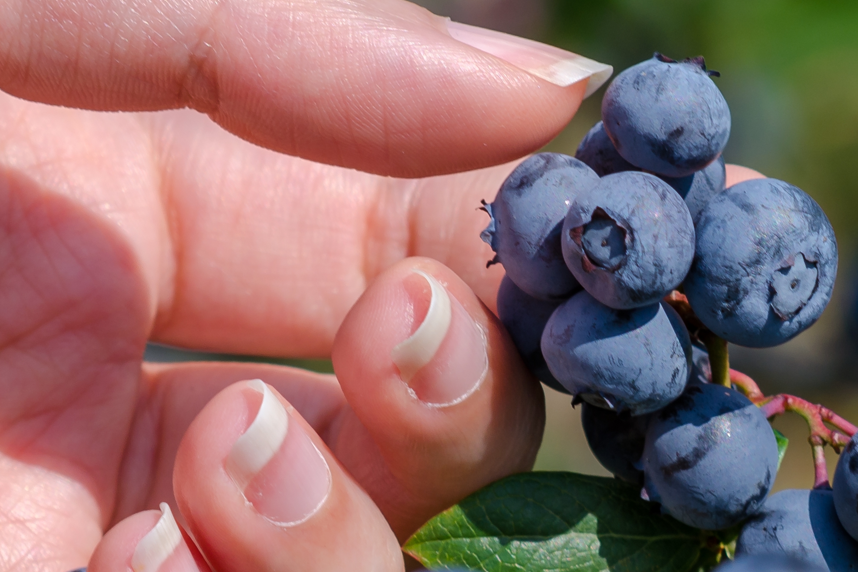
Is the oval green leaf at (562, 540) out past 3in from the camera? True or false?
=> true
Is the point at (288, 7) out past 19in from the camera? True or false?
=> false
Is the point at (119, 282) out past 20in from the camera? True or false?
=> false
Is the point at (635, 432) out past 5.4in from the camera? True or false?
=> true
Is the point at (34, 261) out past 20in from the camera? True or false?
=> false
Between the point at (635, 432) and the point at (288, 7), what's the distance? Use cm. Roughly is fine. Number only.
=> 6
